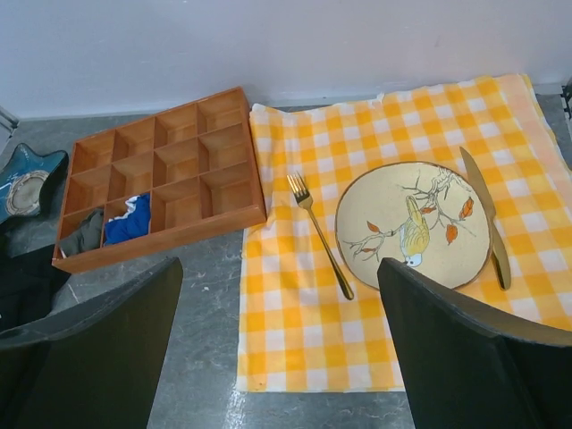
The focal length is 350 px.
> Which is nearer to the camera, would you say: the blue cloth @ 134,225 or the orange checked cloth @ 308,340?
The orange checked cloth.
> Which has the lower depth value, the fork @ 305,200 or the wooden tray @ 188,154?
The fork.
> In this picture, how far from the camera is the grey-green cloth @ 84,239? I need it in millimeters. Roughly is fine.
562 millimetres.
